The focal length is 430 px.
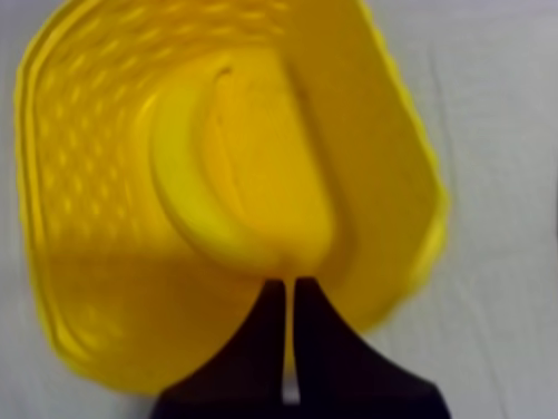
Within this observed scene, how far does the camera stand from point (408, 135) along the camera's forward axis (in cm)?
17.6

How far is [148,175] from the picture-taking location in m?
0.279

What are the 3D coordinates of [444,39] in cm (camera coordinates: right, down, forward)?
(12.6, -13.0, 29.3)

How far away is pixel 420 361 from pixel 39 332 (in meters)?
0.284

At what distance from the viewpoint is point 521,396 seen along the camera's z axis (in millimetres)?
240

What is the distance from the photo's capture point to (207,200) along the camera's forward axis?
0.904 ft

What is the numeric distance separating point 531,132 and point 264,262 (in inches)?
8.40

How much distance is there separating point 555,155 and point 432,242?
18.4 centimetres

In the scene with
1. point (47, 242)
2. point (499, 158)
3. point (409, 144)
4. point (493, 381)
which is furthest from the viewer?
point (499, 158)

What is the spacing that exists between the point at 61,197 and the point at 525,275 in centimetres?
29.6

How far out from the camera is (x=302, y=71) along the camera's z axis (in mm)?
275

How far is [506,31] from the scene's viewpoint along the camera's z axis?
11.32 inches

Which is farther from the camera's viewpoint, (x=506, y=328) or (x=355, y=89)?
(x=506, y=328)

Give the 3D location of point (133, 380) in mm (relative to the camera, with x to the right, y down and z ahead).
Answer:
(-70, 81, 186)

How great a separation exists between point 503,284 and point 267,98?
8.11 inches

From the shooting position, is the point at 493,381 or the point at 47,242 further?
the point at 493,381

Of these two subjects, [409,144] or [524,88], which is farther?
[524,88]

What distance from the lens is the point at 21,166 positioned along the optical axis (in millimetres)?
198

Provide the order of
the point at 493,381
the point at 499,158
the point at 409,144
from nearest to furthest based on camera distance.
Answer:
the point at 409,144 < the point at 493,381 < the point at 499,158

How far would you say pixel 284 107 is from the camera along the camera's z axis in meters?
0.290

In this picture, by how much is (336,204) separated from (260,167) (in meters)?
0.057

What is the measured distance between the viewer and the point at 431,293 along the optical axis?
265 millimetres

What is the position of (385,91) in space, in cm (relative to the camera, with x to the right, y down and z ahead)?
(4.7, -5.2, 18.1)
